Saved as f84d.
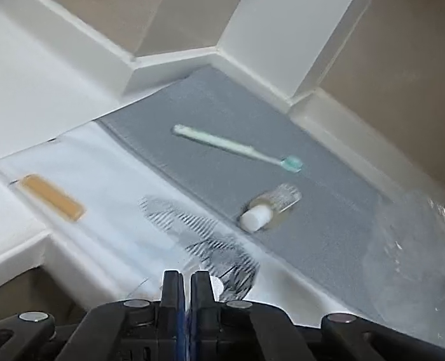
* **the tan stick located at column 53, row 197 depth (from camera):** 37.5 cm
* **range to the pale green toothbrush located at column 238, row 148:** 59.5 cm
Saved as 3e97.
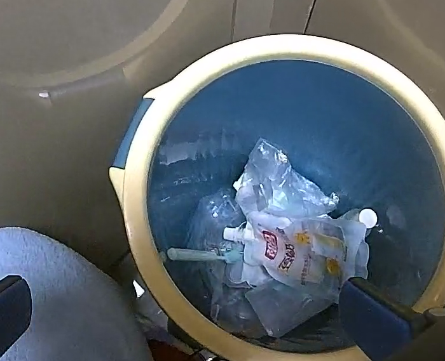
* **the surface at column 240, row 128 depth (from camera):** 54.0 cm
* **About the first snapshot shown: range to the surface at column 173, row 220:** 43.9 cm
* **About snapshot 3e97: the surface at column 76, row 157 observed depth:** 43.2 cm
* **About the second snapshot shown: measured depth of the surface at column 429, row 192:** 41.2 cm
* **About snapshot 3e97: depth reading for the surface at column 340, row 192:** 57.3 cm
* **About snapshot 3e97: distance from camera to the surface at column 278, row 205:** 54.2 cm
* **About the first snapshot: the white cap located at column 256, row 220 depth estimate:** 48.5 cm
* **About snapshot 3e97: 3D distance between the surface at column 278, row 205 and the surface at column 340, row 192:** 8.9 cm
